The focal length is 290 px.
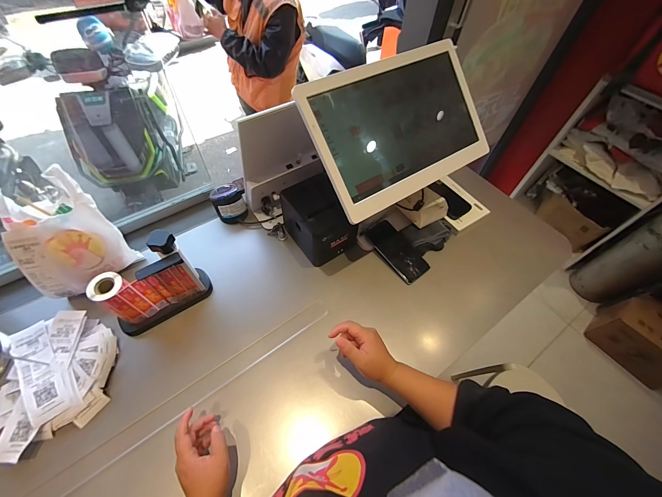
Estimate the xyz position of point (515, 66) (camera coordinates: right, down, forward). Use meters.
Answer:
(0.726, -0.715, 1.134)

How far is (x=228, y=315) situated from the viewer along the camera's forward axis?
2.227 ft

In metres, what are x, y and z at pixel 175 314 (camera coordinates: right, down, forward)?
(-0.332, 0.139, 0.614)

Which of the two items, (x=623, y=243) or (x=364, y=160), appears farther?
(x=623, y=243)

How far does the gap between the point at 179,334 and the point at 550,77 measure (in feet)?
5.894

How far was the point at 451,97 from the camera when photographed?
0.602m

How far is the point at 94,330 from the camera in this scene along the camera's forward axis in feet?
1.862

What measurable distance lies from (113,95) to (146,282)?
1.537 meters

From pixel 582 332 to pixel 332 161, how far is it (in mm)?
1632

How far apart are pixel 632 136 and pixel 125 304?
1.942 m

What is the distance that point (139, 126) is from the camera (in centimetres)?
158.8

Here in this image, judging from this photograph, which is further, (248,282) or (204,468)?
(248,282)

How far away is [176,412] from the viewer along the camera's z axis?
50.0cm

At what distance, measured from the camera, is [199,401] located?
1.682 feet

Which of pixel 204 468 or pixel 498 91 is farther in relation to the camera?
pixel 498 91

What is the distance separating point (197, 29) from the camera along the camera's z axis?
1287 millimetres

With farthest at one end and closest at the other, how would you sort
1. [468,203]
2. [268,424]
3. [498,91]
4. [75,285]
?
[498,91], [468,203], [75,285], [268,424]

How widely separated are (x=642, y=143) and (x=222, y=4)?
1.989 metres

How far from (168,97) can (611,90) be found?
101.18 inches

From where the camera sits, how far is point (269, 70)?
1310 millimetres

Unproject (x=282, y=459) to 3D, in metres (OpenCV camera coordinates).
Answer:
(-0.080, 0.348, 0.477)

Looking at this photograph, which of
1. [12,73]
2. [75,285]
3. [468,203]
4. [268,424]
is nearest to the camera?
[268,424]

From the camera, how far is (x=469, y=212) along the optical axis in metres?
0.756
